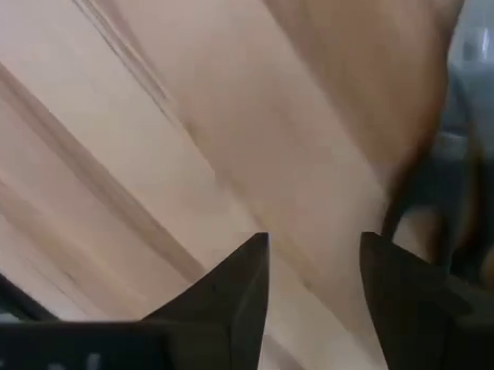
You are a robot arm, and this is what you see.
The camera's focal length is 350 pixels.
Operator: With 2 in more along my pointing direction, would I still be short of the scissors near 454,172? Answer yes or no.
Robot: No
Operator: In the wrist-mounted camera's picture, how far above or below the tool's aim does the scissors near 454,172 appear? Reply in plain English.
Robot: In the gripper's frame, the scissors near 454,172 sits relative to its pointing line, up or down, at 0.6 in up.
